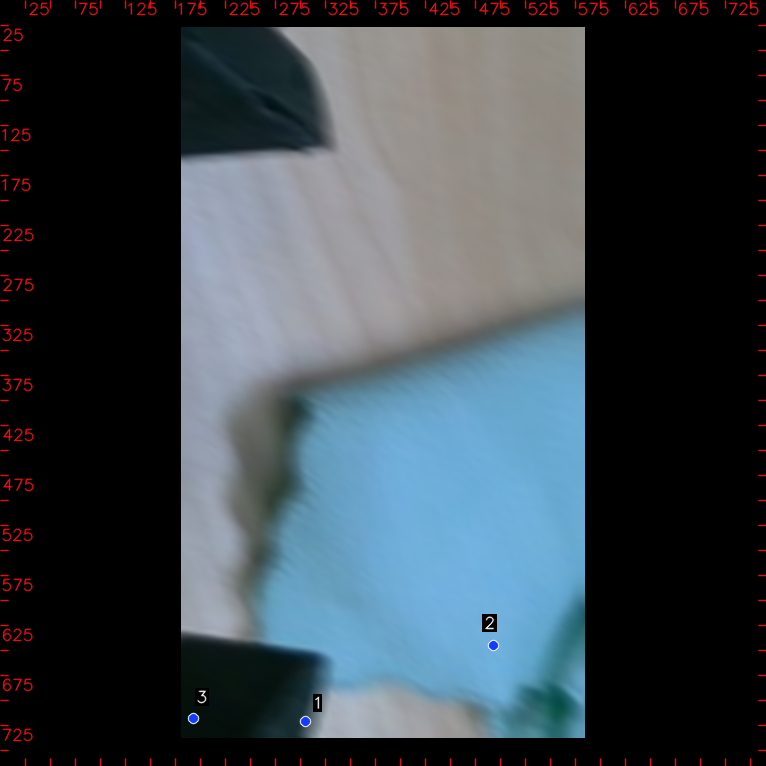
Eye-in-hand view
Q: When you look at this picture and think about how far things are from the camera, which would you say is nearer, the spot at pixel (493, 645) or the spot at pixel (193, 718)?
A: spot at pixel (193, 718)
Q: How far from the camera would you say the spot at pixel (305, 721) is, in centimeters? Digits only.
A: 9
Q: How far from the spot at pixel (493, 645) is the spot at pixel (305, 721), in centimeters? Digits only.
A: 7
